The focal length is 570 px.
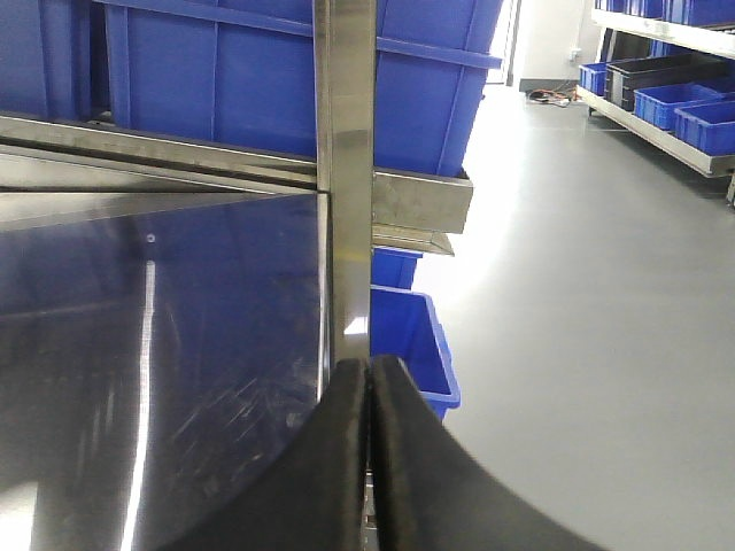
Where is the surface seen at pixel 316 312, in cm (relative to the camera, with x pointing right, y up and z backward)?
(-3.9, -4.3, -43.1)

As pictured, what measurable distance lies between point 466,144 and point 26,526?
628 mm

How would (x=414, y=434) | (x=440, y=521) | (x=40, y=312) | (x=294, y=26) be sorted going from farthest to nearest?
(x=294, y=26) → (x=40, y=312) → (x=414, y=434) → (x=440, y=521)

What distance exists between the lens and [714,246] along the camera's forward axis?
8.021 feet

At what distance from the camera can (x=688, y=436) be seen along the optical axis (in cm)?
145.3

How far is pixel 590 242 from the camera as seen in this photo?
8.118 feet

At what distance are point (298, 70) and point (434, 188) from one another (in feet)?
0.728

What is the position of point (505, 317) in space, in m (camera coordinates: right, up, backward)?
(0.473, -0.208, -1.953)

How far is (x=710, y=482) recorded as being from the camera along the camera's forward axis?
131.4 cm

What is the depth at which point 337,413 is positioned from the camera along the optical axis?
9.2 cm

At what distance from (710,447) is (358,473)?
1.644 metres

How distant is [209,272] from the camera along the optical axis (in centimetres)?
48.5

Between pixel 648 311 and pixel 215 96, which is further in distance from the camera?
pixel 648 311

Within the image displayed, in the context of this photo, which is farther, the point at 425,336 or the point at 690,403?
the point at 690,403

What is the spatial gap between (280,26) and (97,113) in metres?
0.279

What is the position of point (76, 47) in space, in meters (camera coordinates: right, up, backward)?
(-0.346, 0.249, -0.682)

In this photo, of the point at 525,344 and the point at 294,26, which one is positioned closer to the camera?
the point at 294,26

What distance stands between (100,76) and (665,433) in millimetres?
1484

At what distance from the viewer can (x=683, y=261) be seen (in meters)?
2.320

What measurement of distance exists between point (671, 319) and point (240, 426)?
196.1 centimetres

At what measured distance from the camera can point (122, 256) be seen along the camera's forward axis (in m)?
0.512

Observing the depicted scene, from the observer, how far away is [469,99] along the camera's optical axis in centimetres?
72.0

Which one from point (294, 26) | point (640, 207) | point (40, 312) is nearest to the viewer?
point (40, 312)
